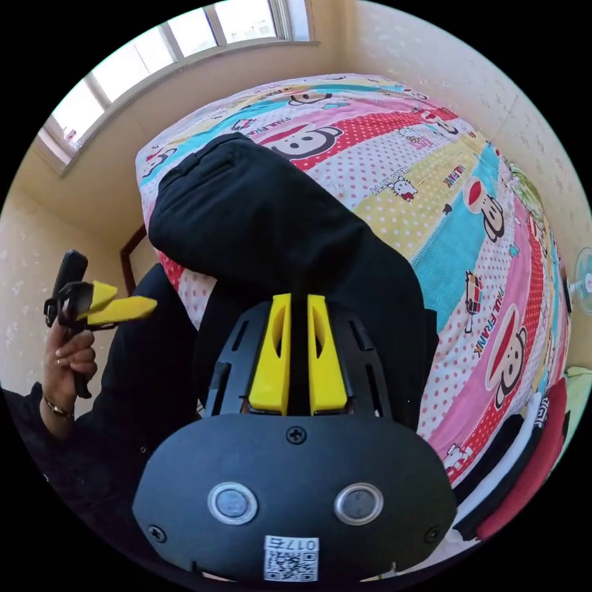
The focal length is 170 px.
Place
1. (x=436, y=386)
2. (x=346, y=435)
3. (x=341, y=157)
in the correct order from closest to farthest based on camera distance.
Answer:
(x=346, y=435)
(x=436, y=386)
(x=341, y=157)

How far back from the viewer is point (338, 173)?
249 mm

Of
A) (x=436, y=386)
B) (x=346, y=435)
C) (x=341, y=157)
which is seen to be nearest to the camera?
(x=346, y=435)

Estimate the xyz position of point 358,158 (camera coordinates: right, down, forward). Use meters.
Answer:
(0.128, -0.282, 0.255)

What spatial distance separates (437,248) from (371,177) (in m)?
0.168

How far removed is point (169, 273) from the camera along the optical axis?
0.253 metres

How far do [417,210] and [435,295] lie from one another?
149 mm

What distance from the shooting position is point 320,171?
10.01 inches

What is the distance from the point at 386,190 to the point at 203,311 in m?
0.357

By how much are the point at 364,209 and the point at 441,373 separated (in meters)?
0.277

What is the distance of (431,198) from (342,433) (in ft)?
1.312

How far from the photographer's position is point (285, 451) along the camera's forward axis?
4.0cm

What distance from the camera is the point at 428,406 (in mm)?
178

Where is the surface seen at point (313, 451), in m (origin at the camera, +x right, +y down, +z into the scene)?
(0.006, 0.045, 0.040)

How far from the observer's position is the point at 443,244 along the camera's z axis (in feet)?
0.711

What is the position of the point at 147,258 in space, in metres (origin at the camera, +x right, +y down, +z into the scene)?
(-1.151, -0.347, 1.049)

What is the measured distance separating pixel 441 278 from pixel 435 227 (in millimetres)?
94

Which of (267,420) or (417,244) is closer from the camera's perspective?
(267,420)

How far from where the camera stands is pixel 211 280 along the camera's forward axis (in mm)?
220

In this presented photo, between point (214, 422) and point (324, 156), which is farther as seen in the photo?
point (324, 156)

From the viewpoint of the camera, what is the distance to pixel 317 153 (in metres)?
0.267

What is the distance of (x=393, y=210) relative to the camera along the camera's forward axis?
23.0 cm
